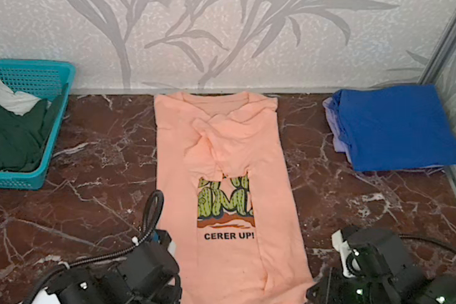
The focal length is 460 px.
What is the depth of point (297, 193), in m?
1.036
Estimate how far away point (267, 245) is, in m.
0.950
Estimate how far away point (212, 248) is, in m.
0.950
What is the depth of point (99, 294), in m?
0.564
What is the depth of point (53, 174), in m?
1.079
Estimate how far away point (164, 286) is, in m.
0.701
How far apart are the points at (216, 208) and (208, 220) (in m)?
0.032
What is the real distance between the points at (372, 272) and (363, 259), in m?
0.020
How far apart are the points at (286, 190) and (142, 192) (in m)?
0.326
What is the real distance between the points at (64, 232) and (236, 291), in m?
0.378
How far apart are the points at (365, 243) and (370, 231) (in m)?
0.041
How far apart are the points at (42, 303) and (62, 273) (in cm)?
6.2
